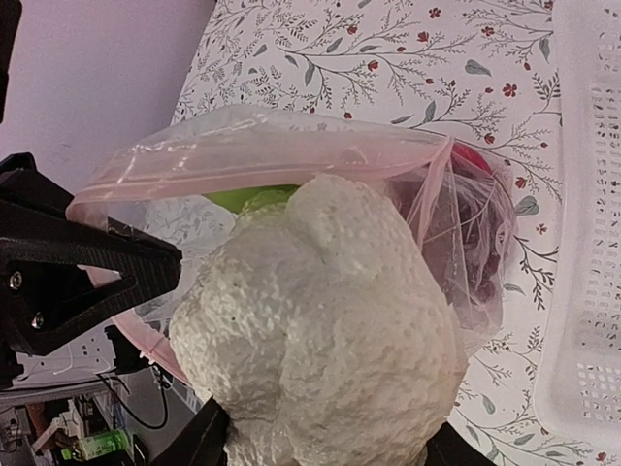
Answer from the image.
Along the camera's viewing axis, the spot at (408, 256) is 8.0 centimetres out.
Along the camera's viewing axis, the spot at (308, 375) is 6.4 centimetres out.
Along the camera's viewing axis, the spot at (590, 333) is 22.6 centimetres out.
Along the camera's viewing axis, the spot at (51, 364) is 33.3 centimetres out.
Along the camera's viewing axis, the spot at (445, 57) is 32.3 centimetres out.
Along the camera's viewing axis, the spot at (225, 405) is 7.9 centimetres out.
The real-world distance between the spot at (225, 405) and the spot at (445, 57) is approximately 39.0 centimetres.
